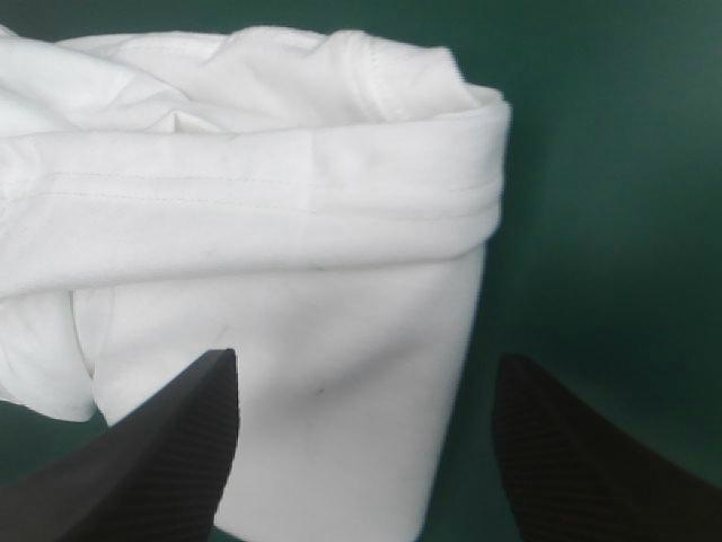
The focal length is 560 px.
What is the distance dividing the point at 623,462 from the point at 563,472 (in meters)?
0.010

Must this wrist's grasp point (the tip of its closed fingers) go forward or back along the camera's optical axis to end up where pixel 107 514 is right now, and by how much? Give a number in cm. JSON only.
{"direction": "back", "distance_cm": 5.9}

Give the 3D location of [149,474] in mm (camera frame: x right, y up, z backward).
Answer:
(-28, -31, -76)

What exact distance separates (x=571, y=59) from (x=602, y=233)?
4.3cm

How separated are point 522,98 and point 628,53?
0.083 feet

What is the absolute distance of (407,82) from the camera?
141mm

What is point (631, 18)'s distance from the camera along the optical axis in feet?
0.421

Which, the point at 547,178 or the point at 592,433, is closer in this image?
the point at 592,433

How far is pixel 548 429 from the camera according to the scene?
0.092 metres

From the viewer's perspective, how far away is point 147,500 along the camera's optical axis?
0.248 ft

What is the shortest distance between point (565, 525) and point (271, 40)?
0.139m

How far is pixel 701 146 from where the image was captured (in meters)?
0.123

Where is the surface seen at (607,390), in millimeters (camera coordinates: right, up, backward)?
(61, -36, -138)

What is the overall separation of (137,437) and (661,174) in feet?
0.392

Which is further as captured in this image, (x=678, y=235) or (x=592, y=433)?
(x=678, y=235)

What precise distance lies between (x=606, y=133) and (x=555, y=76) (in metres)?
0.019

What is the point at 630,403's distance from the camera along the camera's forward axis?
5.35 inches

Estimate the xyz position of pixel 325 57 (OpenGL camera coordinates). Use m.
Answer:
(-0.009, 0.050, -0.150)

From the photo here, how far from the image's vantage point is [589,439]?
8.4 cm

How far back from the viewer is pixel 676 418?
5.15 inches

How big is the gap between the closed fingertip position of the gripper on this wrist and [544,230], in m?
0.062

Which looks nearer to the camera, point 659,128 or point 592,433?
point 592,433

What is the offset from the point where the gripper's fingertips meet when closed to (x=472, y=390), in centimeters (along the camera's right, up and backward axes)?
(3.0, -0.9, -3.5)

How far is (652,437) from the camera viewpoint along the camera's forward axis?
133 millimetres

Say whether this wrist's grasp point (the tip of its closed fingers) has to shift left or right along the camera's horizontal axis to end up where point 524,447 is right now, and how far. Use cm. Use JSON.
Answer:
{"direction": "right", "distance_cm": 2.9}
